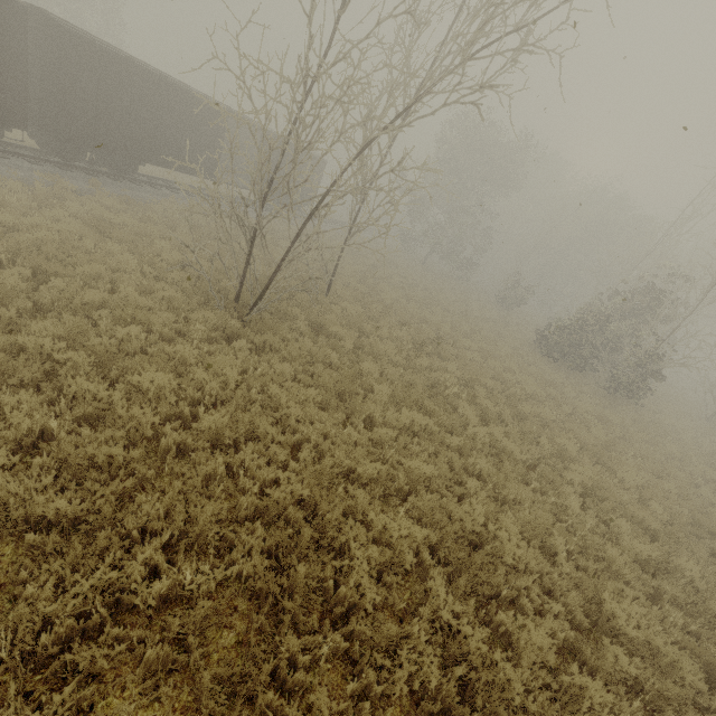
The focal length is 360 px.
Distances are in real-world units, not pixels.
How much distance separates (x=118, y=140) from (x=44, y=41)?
338 centimetres

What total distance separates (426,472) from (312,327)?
6686 millimetres

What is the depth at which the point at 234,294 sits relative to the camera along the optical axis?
34.3 feet

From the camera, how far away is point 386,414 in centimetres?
821

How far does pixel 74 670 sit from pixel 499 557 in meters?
5.77

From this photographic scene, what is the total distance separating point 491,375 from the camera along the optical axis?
14.4 m

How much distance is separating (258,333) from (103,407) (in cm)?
389

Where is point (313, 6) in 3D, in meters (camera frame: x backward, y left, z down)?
(-6.41, 0.79, -6.30)

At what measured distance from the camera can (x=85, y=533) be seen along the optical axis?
4055 mm

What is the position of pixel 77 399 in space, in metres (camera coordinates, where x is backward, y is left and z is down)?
(-5.38, 4.21, 0.63)

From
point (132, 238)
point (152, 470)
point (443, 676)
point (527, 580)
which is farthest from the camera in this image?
point (132, 238)

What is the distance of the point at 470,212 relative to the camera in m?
29.6

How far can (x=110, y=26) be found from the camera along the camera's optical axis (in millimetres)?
32750

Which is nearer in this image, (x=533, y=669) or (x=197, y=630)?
(x=197, y=630)

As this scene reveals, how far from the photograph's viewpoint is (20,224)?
951 cm

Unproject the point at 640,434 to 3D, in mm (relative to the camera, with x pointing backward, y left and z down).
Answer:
(-13781, -10874, 2950)

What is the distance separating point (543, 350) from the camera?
21.5m

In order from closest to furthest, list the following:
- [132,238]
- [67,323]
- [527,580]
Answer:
[527,580]
[67,323]
[132,238]

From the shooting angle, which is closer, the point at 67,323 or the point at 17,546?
the point at 17,546

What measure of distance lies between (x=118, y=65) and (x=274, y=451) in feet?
57.4

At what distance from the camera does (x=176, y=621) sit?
3537mm

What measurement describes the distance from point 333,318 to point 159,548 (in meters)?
9.00

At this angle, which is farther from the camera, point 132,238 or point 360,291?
point 360,291
